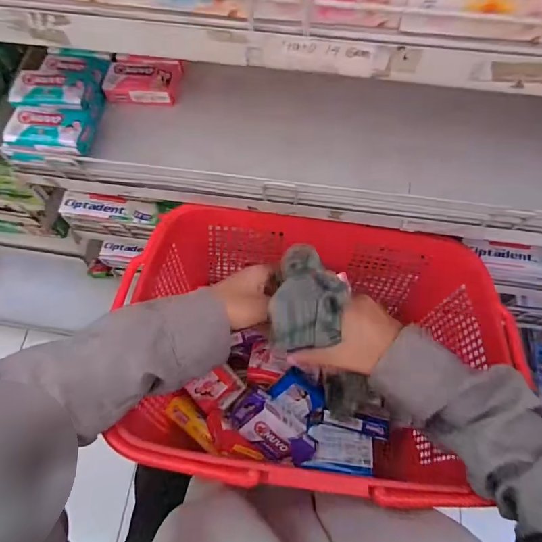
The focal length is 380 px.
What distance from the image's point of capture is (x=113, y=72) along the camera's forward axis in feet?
1.500

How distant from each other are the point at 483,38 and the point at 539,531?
0.344 m

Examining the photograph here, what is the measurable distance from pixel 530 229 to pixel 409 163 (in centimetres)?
15.5

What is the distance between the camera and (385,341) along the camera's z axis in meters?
0.363

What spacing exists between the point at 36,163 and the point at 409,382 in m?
0.449

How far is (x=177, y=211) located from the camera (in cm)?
44.0

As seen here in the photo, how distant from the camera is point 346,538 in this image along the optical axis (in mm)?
314

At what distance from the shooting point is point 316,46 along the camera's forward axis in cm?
24.7

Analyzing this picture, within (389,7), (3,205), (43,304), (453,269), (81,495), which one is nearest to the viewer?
(389,7)

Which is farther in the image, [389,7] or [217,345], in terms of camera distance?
[217,345]

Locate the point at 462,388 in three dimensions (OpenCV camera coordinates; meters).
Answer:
(0.159, 0.097, 0.316)

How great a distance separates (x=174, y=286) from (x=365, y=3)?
34.4cm

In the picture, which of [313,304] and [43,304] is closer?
[313,304]

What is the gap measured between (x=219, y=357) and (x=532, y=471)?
257mm

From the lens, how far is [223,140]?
48.6 cm

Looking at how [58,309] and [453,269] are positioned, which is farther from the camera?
[58,309]

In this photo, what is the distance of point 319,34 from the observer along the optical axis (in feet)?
0.794

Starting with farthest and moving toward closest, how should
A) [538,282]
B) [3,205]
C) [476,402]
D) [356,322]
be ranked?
[3,205] > [538,282] > [356,322] > [476,402]

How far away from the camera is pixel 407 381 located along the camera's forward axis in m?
0.343

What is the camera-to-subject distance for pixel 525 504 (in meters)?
0.287

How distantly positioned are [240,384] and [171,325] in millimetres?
229

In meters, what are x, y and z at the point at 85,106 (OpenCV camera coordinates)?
(-0.206, -0.183, 0.424)

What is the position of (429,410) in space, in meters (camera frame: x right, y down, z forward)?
(0.136, 0.120, 0.327)
